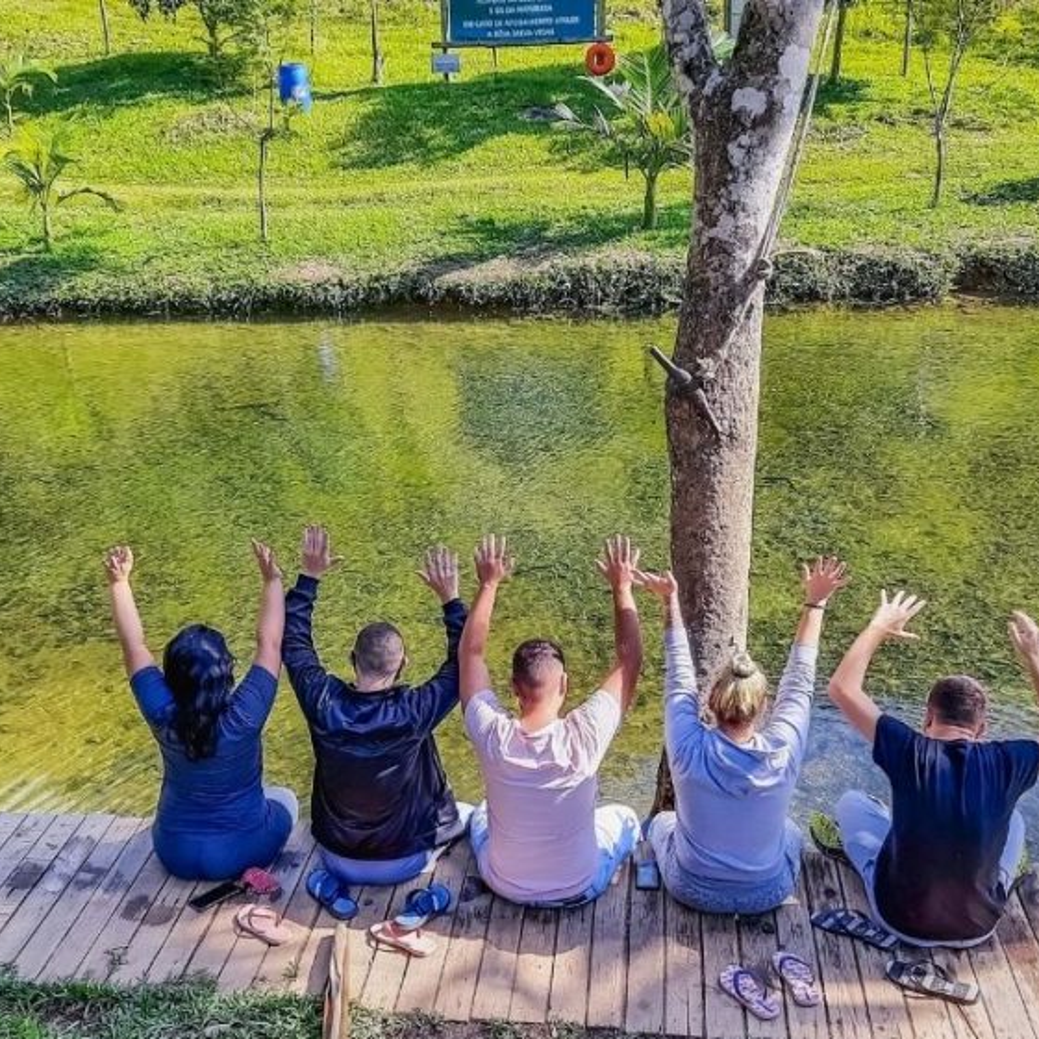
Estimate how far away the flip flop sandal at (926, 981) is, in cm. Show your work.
Edge pixels: (885, 968), (979, 992)
Real span ≈ 32.4 cm
Span in the image = √((979 − 885)² + (992 − 968)²) = 97 px
Focal length ≈ 1210 px
Distance from the camera = focal length × real span / span in the image = 1210 × 32.4 / 97 = 404.2 cm
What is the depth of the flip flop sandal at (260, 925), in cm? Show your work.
Edge pixels: (237, 911), (293, 939)
Real span ≈ 22.7 cm
Span in the image = √((293 − 237)² + (939 − 911)²) = 63 px
Distance from the camera = focal length × real span / span in the image = 1210 × 22.7 / 63 = 436.0 cm
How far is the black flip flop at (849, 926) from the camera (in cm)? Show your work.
Edge pixels: (812, 914), (899, 943)
Real span ≈ 32.5 cm
Span in the image = √((899 − 812)² + (943 − 914)²) = 92 px
Distance from the camera = focal length × real span / span in the image = 1210 × 32.5 / 92 = 427.4 cm
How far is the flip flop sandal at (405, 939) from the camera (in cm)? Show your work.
Edge pixels: (368, 931), (435, 946)
Real span ≈ 24.2 cm
Span in the image = √((435 − 368)² + (946 − 931)²) = 69 px
Distance from the camera = focal length × real span / span in the image = 1210 × 24.2 / 69 = 424.4 cm
